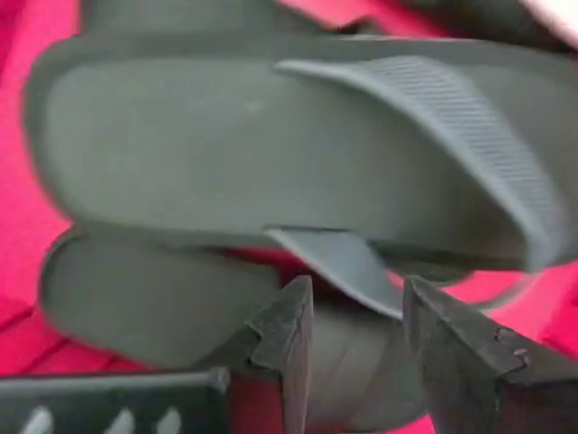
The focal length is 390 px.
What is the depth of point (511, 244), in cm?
15.9
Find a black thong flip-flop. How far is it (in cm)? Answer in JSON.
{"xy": [359, 151], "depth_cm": 15.2}
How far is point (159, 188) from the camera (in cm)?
16.2
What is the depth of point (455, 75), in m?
0.136
